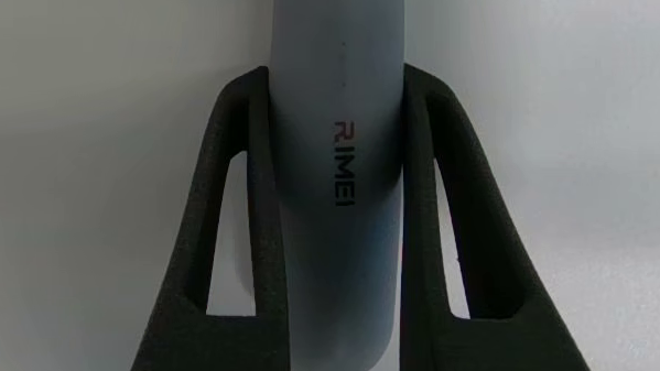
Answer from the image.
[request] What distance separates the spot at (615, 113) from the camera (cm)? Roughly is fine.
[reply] Maybe 20 centimeters.
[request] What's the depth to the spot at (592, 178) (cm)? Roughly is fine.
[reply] The depth is 20 centimeters.
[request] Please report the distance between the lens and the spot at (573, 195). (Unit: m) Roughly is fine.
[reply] Looks like 0.20 meters.
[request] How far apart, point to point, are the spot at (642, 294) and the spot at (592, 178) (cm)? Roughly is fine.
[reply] Roughly 4 centimeters.
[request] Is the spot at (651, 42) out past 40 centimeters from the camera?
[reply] No.
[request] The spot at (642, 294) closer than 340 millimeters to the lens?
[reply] Yes.
